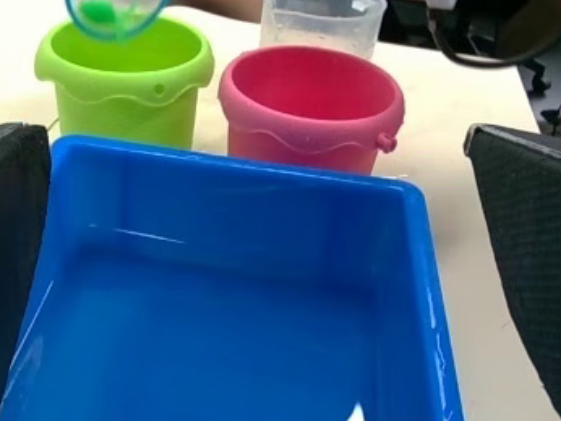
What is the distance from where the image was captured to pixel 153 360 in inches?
10.98

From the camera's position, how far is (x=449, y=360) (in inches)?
8.66

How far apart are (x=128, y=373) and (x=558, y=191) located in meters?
0.228

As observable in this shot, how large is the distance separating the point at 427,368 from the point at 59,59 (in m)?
0.258

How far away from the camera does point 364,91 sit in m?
0.356

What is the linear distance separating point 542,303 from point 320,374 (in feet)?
0.696

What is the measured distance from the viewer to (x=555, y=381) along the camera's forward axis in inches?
3.18

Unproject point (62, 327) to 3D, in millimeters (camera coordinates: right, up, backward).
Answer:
(-101, -54, -285)

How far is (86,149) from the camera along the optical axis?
11.87 inches

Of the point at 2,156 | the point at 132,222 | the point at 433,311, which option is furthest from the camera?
the point at 132,222

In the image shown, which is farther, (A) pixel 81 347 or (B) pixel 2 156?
(A) pixel 81 347

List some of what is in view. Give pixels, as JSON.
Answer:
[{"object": "clear cup", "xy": [325, 13]}]

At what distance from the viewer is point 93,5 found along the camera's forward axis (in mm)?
370

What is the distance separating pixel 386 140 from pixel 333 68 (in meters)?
0.059

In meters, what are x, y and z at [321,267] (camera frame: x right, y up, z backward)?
(0.019, -0.029, -0.328)

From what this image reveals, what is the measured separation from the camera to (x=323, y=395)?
276 mm

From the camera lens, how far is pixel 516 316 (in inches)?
3.55

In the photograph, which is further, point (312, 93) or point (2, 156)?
point (312, 93)
